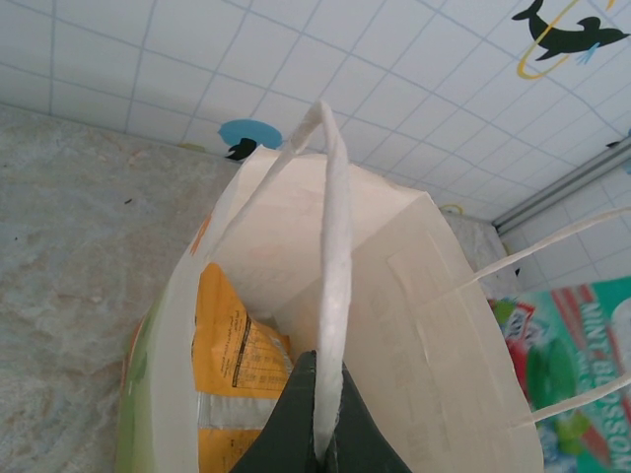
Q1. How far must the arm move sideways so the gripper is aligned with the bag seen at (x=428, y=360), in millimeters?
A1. For the bag seen at (x=428, y=360): 70 millimeters right.

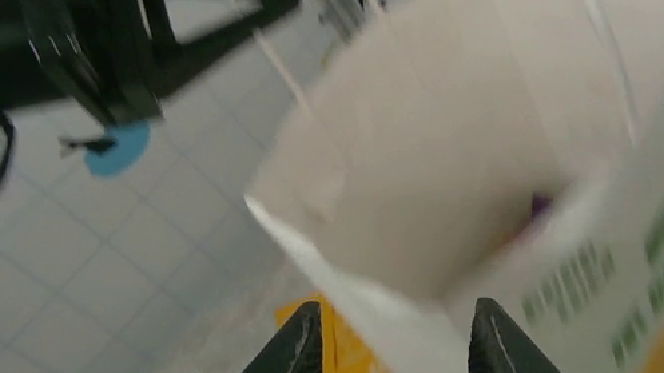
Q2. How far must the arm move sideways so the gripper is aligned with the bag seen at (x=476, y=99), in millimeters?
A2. For the bag seen at (x=476, y=99): 53 millimeters right.

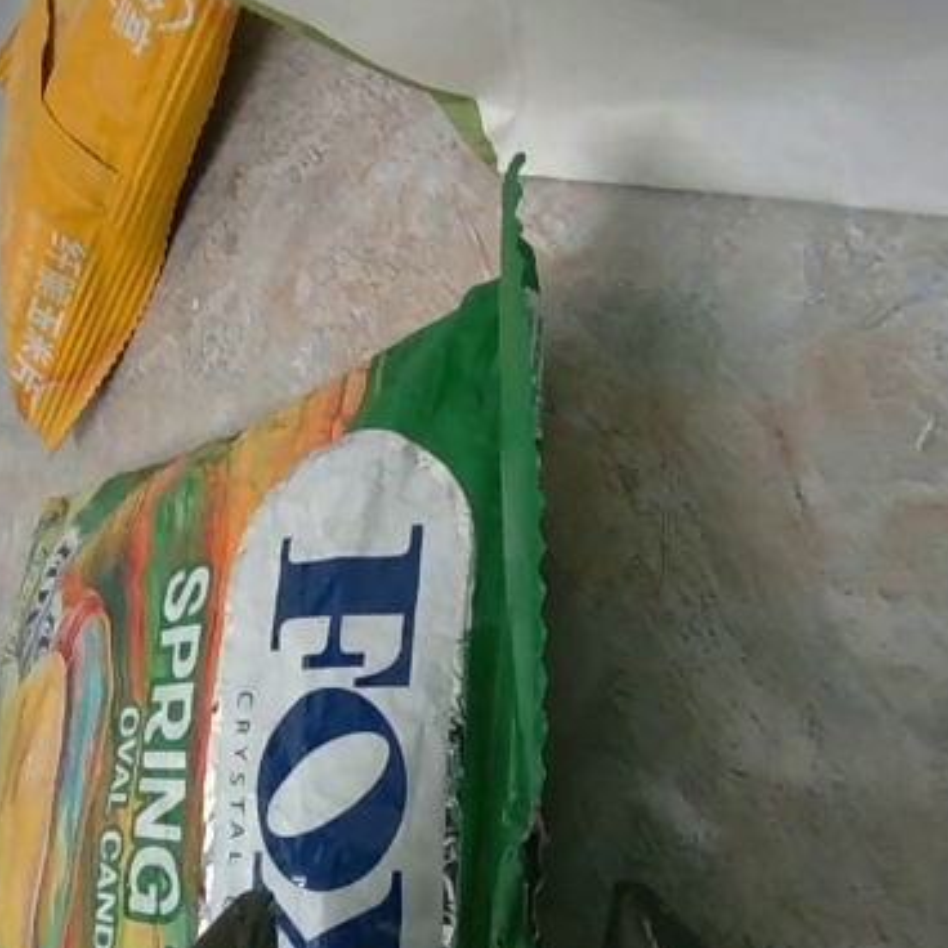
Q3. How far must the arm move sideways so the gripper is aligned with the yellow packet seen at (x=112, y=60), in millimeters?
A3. For the yellow packet seen at (x=112, y=60): 63 millimeters left.

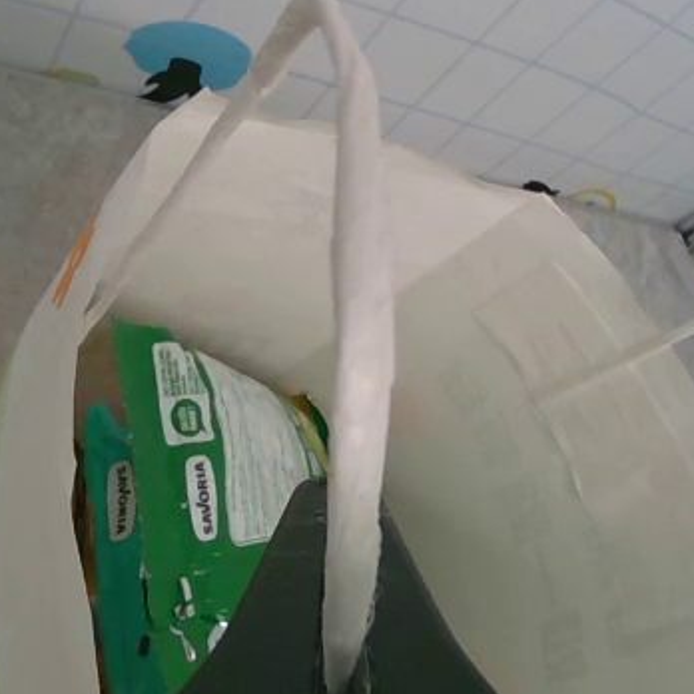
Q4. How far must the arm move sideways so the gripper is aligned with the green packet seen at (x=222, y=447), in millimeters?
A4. For the green packet seen at (x=222, y=447): 31 millimeters left.

